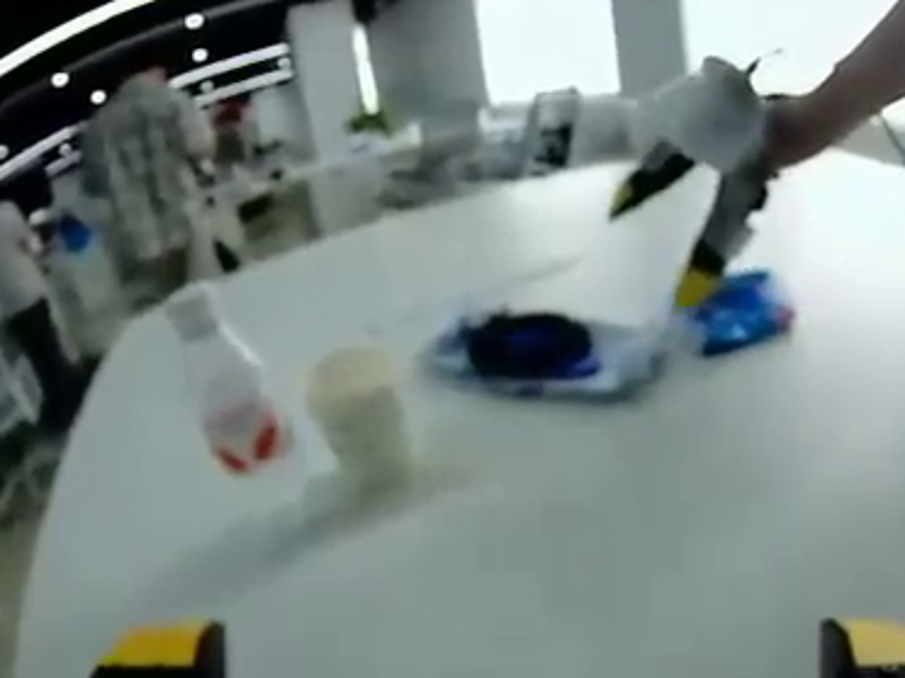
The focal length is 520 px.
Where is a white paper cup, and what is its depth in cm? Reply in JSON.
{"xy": [353, 385], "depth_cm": 32.1}
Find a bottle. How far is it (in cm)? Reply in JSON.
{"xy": [239, 416], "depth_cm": 27.4}
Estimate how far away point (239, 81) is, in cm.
432.6
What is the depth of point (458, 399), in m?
0.437
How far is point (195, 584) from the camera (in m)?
0.294
